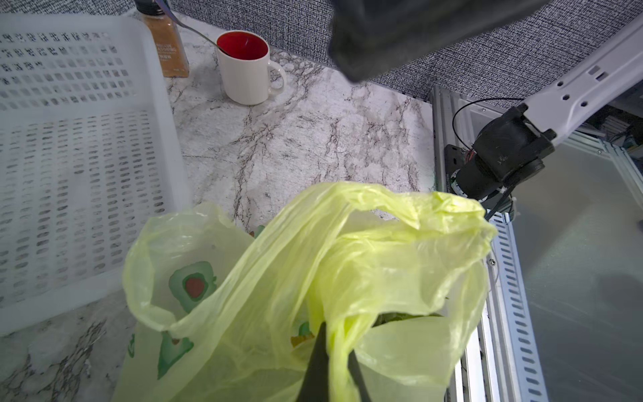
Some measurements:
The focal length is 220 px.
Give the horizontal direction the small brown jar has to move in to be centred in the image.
Right.
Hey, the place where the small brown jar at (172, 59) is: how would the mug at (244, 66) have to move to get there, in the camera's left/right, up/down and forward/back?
Left: 12.9 centimeters; up: 2.4 centimeters; forward: 2.3 centimeters.
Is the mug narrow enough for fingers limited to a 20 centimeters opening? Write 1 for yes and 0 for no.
1
